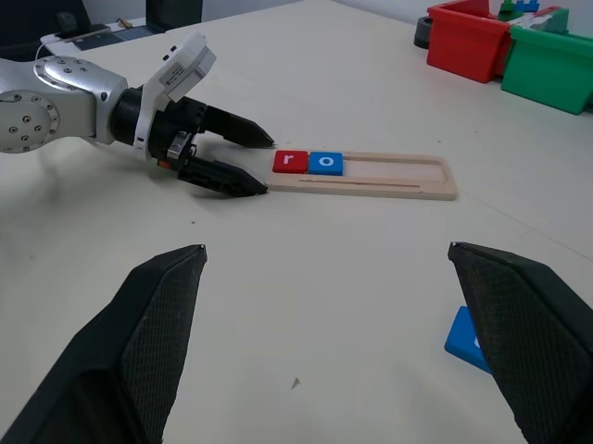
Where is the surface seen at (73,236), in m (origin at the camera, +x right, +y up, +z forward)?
(-0.173, -0.012, 0.288)

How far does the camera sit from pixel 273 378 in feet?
0.671

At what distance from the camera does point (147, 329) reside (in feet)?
0.212

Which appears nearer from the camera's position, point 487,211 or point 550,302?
point 550,302

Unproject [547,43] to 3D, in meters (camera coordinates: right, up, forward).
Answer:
(0.312, 0.219, 0.443)

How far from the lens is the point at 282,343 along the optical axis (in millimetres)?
220

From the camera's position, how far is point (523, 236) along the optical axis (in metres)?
0.288

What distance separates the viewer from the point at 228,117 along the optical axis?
0.360 m

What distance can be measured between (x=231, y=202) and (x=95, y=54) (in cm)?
44.9

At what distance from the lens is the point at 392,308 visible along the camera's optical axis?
0.776ft

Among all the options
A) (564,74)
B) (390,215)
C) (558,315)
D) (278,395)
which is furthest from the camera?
(564,74)

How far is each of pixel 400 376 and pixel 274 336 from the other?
0.076 m

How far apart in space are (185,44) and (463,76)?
0.428 m

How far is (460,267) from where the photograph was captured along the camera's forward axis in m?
0.099

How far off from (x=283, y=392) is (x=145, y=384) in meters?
0.152

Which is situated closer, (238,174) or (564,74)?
(238,174)

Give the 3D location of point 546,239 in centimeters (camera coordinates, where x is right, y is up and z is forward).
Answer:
(19.9, -1.4, 28.5)

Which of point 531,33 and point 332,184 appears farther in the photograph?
point 531,33

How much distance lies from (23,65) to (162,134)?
0.390 feet

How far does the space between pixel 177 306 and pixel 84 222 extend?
264mm

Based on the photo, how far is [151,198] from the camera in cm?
31.9

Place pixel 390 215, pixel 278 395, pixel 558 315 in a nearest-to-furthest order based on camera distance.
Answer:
1. pixel 558 315
2. pixel 278 395
3. pixel 390 215

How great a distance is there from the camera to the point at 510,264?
0.078 meters
